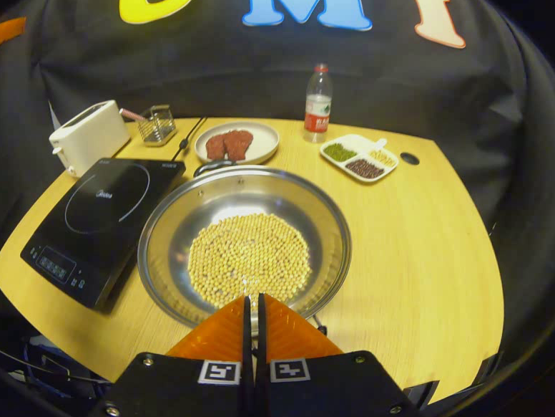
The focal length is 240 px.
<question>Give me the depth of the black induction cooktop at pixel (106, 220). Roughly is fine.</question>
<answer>Roughly 30 cm.</answer>
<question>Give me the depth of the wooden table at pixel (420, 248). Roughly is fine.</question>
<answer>Roughly 33 cm.</answer>
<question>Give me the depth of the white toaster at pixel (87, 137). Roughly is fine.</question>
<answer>Roughly 41 cm.</answer>
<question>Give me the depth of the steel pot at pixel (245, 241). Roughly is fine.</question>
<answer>Roughly 33 cm.</answer>
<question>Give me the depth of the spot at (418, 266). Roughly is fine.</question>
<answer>Roughly 31 cm.</answer>
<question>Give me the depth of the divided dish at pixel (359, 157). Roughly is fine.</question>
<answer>Roughly 50 cm.</answer>
